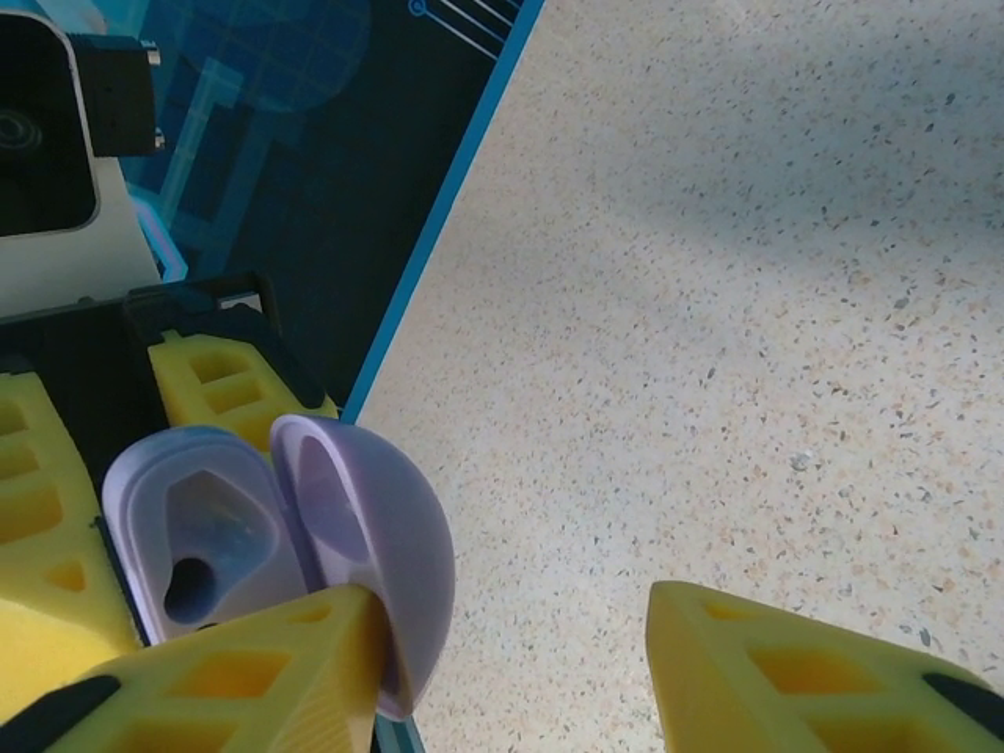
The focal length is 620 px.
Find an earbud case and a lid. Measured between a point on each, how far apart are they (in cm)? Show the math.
Earbud case: at (196, 542), depth ≈ 8.8 cm
Lid: at (371, 549), depth ≈ 8.0 cm
Gap across the image ≈ 2.7 cm
Depth gap = 8.8 − 8.0 = 0.8 cm
Straight-line distance = √(gap across the image² + depth gap²) = √(2.7² + 0.8²) = 2.8 cm
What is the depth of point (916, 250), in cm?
23.1
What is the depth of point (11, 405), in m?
0.107
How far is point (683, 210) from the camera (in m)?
0.342
